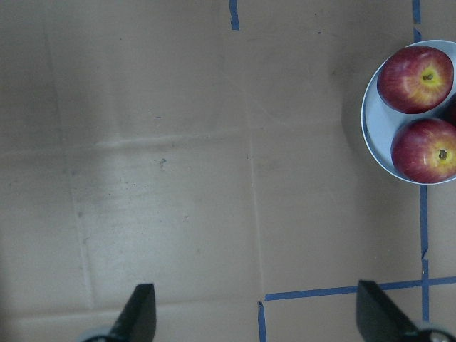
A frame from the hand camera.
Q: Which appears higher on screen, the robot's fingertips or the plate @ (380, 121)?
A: the plate @ (380, 121)
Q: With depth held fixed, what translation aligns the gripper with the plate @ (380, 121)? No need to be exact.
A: 185mm right; 95mm up
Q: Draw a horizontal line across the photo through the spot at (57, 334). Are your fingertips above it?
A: yes
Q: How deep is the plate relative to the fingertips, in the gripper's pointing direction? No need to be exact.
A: ~289mm
